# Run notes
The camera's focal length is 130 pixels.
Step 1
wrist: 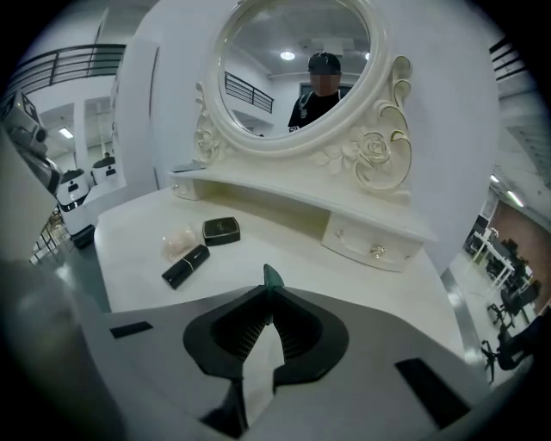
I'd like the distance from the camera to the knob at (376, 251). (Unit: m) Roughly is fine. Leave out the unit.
0.17

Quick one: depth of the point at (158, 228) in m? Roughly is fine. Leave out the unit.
0.24

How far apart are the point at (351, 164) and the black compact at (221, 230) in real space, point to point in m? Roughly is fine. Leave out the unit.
0.30

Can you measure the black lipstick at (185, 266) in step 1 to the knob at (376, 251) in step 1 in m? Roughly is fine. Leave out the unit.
0.28

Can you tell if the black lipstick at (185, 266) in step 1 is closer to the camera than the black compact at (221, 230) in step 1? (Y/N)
Y

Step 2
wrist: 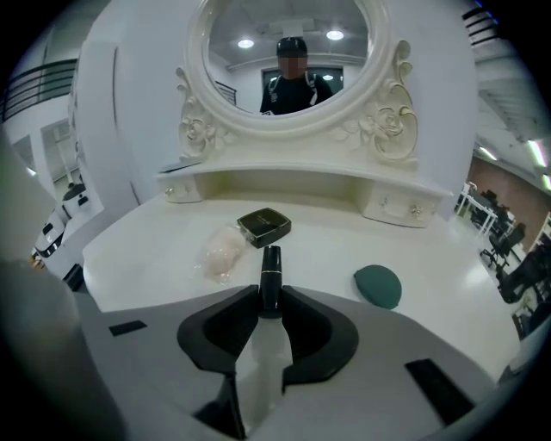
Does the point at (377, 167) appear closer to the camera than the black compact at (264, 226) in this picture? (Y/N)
N

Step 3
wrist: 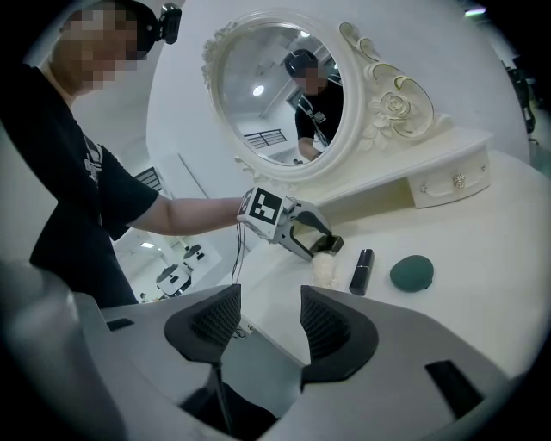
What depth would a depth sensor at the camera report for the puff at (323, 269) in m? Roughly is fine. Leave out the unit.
0.23

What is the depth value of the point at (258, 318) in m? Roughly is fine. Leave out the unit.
0.23

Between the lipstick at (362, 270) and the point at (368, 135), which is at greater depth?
point at (368, 135)

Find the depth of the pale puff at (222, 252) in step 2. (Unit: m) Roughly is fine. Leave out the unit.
0.13

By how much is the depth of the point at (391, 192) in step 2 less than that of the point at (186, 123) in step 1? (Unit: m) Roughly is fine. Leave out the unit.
0.27

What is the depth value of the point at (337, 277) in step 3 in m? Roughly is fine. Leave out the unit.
0.20

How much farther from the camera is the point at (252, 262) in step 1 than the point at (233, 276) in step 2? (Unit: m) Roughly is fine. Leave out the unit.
0.05

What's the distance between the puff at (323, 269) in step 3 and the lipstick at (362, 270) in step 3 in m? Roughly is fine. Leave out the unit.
0.08

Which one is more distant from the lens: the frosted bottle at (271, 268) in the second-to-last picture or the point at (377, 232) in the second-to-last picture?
point at (377, 232) in the second-to-last picture

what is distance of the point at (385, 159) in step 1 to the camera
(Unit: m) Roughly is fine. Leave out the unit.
0.20

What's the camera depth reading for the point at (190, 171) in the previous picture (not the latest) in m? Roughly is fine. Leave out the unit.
0.26

